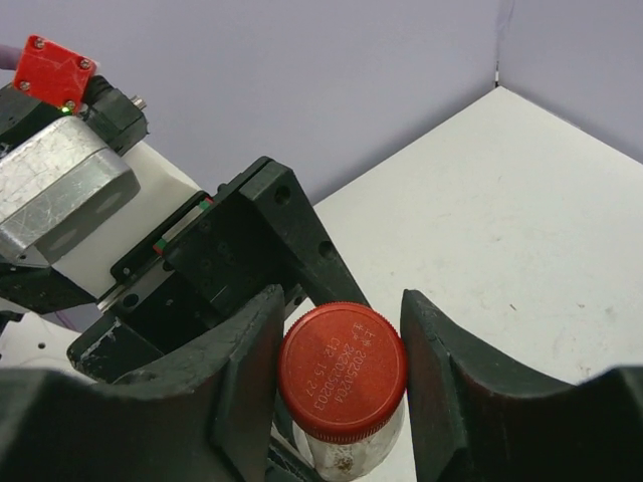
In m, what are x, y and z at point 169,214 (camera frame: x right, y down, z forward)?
(-0.062, -0.011, 0.184)

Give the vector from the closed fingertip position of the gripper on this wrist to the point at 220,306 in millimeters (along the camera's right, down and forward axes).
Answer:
(-52, 12, 50)

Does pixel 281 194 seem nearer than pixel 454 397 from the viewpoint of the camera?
No

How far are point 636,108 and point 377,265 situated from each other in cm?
49.0

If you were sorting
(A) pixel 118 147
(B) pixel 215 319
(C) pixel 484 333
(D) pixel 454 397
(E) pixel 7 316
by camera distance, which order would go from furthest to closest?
(C) pixel 484 333 > (E) pixel 7 316 > (B) pixel 215 319 > (A) pixel 118 147 > (D) pixel 454 397

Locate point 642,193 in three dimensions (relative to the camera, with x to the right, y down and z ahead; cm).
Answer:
(52.3, -7.8, 67.1)

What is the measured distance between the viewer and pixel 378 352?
12.2 centimetres

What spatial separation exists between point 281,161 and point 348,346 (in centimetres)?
67.0

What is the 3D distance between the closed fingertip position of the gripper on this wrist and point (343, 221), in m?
0.667

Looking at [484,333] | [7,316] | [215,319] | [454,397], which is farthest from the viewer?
[484,333]

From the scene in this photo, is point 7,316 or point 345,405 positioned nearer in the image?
point 345,405

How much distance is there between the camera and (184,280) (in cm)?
19.0

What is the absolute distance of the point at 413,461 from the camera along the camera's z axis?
547 millimetres

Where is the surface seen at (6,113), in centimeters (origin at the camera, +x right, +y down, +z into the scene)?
(-13.2, -5.4, 19.1)

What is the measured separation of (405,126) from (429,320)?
81.2cm

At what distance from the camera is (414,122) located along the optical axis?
0.871 meters

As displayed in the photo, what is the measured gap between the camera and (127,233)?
176 mm

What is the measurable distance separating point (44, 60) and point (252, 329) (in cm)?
10.9

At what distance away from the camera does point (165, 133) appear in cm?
63.6

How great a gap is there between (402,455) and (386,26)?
64.4 cm

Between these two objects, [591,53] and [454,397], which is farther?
[591,53]

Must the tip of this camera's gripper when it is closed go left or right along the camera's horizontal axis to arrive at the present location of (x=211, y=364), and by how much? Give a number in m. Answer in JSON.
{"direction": "left", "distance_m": 0.027}

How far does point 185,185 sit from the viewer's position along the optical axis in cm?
18.3

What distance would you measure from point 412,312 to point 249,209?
9.4cm

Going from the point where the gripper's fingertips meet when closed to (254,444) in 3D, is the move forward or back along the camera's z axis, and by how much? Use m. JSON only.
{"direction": "back", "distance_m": 0.048}

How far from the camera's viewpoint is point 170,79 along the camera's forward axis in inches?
23.31

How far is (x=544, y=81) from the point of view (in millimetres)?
803
